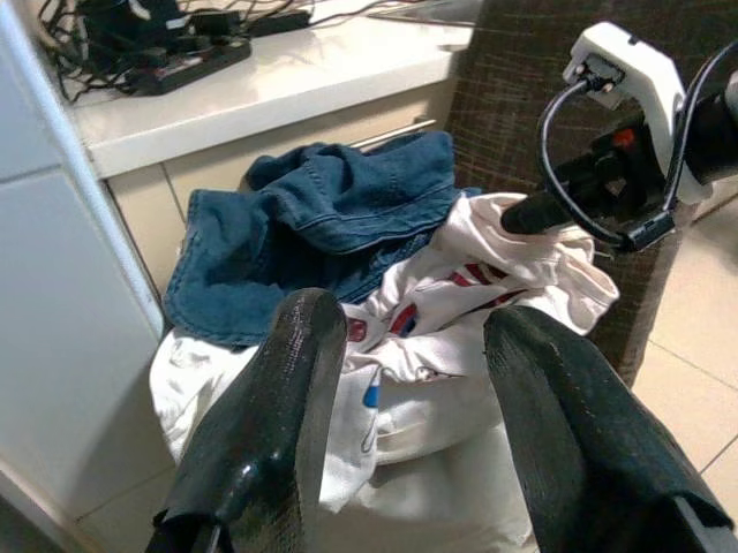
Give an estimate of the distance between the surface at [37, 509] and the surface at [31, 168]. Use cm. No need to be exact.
Around 25 centimetres, point to point.

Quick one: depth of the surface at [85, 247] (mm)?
It's about 278 millimetres away.

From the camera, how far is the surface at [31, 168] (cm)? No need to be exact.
It's about 24 centimetres away.

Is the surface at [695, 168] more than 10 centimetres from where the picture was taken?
Yep

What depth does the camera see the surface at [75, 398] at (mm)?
Its depth is about 318 millimetres.

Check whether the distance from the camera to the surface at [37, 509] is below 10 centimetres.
Nope

